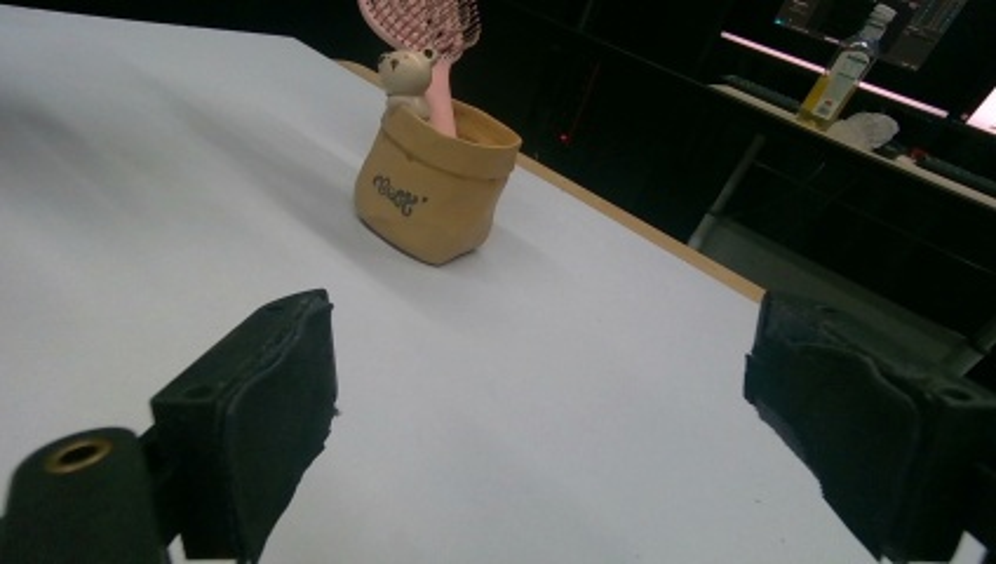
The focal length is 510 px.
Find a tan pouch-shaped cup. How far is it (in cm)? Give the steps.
Position in the image: (433, 177)
Opposite edges: (369, 151), (494, 203)
Span in pixels = sqrt((494 - 369)^2 + (203 - 151)^2) = 135 px
True span ≈ 7.7 cm
Depth = focal length * true span / span in pixels = 510 * 7.7 / 135 = 29.1 cm
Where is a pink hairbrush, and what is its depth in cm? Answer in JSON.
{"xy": [416, 24], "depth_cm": 29.7}
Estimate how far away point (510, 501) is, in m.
0.18
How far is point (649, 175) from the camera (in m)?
1.74
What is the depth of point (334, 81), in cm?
52.9
